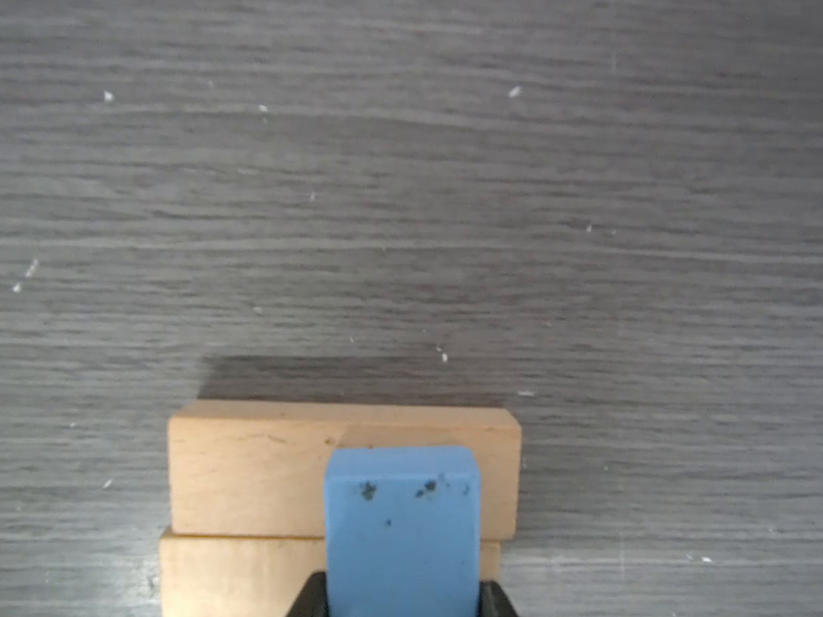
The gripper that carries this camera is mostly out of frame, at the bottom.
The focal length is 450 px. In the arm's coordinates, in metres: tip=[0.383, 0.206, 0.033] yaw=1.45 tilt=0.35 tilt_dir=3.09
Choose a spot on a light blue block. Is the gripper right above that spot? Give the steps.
Light blue block: pixel (402, 496)
Where the gripper would land: (410, 600)
Offset right in the picture: about -0.001 m
Offset up in the picture: about 0.028 m
Picture right, in the arm's axes = (cos(yaw), sin(yaw)) = (cos(1.45), sin(1.45)) = (0.121, 0.993)
Picture up, in the arm's axes = (-sin(yaw), cos(yaw)) = (-0.993, 0.121)
Move = offset right * picture right + offset up * picture up = -0.001 * (0.121, 0.993) + 0.028 * (-0.993, 0.121) = (-0.028, 0.002) m
Goal = tip + move = (0.383, 0.206) + (-0.028, 0.002) = (0.355, 0.208) m
Distance to move = sqrt((-0.028)^2 + 0.002^2) = 0.028 m
Lined up (within 0.02 m)? 0.028 >= 0.02, so no
